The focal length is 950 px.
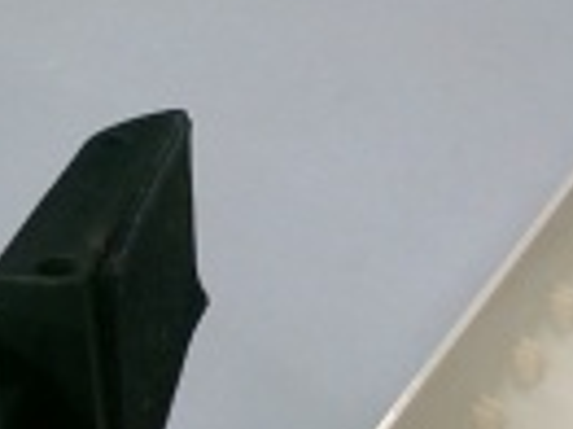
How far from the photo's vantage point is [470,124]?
15.56 inches

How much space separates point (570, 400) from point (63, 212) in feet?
0.81

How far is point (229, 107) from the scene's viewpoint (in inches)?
16.71

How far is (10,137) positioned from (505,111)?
8.59 inches

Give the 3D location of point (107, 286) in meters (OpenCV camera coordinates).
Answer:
(-0.013, 0.005, 0.074)

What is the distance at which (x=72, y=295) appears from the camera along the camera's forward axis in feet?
0.23

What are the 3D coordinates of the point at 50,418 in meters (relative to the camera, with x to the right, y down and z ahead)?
(-0.018, 0.016, 0.076)

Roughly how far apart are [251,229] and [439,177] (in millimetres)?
78

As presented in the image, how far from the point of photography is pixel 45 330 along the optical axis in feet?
0.24

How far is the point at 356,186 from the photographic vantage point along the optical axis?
0.38 m

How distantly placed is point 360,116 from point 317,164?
3.3cm

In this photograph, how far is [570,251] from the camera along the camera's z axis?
0.31 m

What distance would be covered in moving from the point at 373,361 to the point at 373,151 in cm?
10.2

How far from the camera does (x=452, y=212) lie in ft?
1.19

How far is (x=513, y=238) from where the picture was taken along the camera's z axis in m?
0.35

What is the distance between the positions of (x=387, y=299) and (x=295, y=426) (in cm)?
5.8

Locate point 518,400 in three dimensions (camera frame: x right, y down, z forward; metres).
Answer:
(0.072, 0.057, 0.294)

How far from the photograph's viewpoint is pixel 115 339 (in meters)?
0.07
